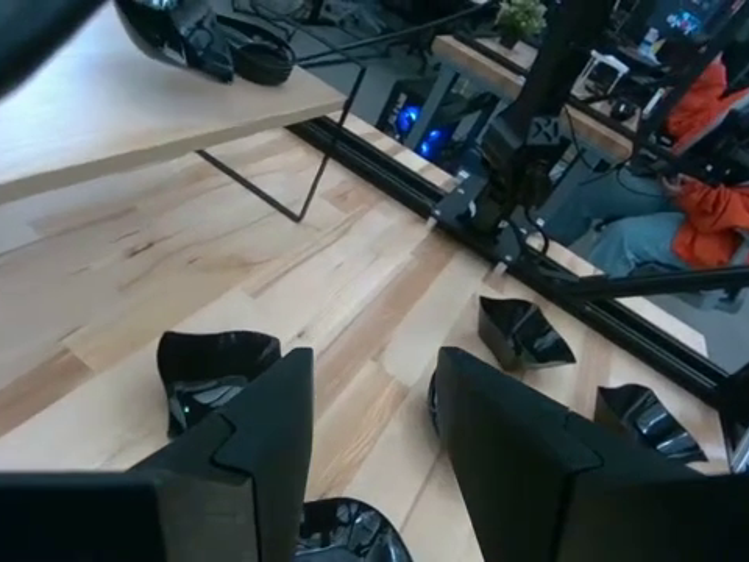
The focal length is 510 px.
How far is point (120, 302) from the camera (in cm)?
38.9
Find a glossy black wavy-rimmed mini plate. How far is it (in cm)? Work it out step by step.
Position in the image: (632, 412)
Edge pixels: (598, 393), (697, 442)
Apparent size = sqrt((697 - 598)**2 + (442 - 393)**2) = 110 px
Actual size ~ 10.0 cm
Depth = focal length * actual size / apparent size = 510 * 10.0 / 110 = 46.4 cm
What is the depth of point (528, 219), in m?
0.672
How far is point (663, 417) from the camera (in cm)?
48.9
